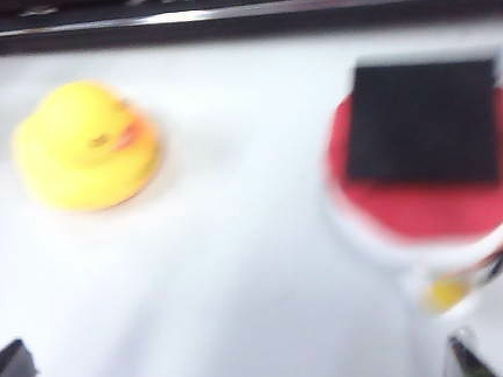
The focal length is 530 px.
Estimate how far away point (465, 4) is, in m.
0.20
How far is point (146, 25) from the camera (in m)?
0.22
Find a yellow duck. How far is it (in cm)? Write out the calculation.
Position in the image: (85, 147)
Edge pixels: (37, 109), (132, 194)
Size in pixels = √((132 − 37)² + (194 − 109)²) = 127 px
True size ≈ 4.3 cm
Distance = focal length × true size ÷ size in pixels = 530 × 4.3 ÷ 127 = 17.9 cm
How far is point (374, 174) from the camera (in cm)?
12.4
